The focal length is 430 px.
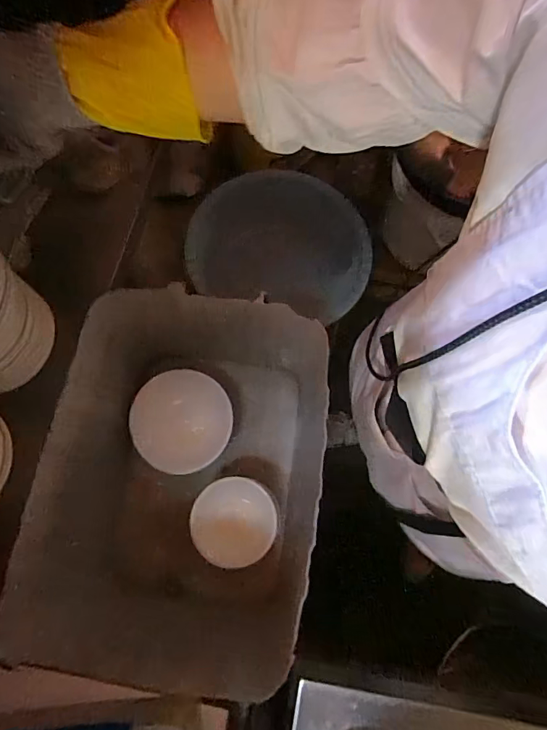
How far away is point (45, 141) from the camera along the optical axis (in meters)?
0.377

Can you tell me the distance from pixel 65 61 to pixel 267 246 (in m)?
0.649

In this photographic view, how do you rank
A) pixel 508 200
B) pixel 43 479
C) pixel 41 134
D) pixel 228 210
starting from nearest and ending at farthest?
pixel 508 200, pixel 41 134, pixel 43 479, pixel 228 210

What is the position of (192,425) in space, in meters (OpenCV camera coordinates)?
(-0.160, 0.121, 0.845)

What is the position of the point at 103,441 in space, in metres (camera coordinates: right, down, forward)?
(-0.316, 0.141, 0.791)

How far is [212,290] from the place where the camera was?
912 millimetres

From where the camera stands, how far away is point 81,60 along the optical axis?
312 mm

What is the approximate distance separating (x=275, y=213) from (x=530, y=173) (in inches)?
30.55

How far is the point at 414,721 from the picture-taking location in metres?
0.411

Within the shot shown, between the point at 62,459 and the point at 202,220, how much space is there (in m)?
0.535

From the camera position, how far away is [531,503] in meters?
0.224

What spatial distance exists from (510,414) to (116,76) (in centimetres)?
34.6

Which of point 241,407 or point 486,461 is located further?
point 241,407

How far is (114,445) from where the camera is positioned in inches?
31.70

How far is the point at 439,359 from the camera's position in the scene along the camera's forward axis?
0.868ft

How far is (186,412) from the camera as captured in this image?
2.771ft

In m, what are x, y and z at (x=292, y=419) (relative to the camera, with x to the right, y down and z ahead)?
(0.044, 0.122, 0.955)

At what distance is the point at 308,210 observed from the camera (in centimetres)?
93.9

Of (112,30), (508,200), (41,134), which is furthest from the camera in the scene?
(41,134)

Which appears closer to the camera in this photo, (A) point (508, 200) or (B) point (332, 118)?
(A) point (508, 200)

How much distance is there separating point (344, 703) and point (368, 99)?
1.687ft

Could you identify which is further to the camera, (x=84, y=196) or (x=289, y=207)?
(x=289, y=207)

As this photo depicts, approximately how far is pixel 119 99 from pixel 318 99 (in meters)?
0.160
